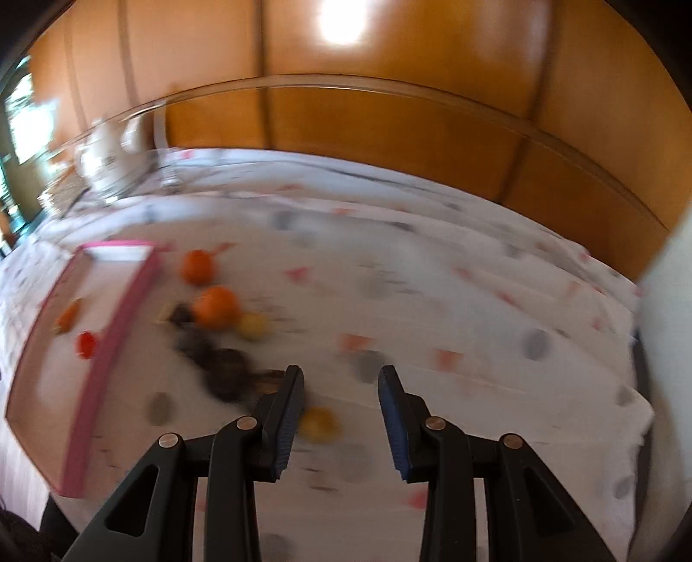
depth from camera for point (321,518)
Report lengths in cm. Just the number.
14.2

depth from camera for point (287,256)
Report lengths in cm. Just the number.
28.7

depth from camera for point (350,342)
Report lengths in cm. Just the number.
23.1

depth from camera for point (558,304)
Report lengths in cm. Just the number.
25.1

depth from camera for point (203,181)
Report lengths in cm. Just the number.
38.1

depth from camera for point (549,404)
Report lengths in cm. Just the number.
18.6

